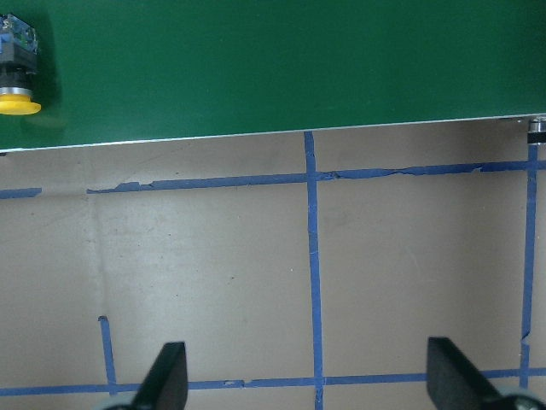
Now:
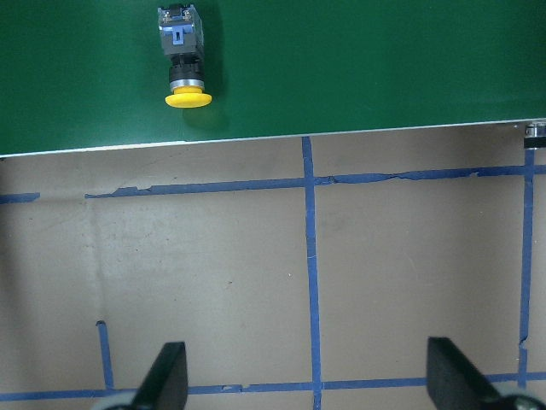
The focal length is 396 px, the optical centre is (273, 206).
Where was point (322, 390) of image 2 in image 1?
[324, 386]
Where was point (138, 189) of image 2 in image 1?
[140, 184]
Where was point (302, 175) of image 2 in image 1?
[304, 170]
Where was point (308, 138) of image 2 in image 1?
[310, 133]
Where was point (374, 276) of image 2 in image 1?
[376, 271]
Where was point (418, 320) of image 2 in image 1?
[420, 316]
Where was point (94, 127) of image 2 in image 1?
[95, 122]
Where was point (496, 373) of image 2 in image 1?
[498, 369]
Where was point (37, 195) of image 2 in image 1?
[39, 190]
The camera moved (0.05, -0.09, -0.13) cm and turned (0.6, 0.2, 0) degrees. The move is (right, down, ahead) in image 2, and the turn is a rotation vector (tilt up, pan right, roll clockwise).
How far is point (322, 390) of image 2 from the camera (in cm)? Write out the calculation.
Match in image 1: (324, 386)
Lens distortion: small
Corrected for the turn = (324, 386) rotated by (-0.6, -0.2, 0) degrees = (323, 391)
Parallax in x = 323 - 322 = 1 px, too small to triangulate
Estimated depth ≈ 46.7 cm
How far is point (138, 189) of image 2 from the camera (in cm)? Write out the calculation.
Match in image 1: (140, 184)
Lens distortion: small
Corrected for the turn = (140, 184) rotated by (-0.6, -0.2, 0) degrees = (139, 188)
Parallax in x = 139 - 138 = 1 px, too small to triangulate
Estimated depth ≈ 44.0 cm
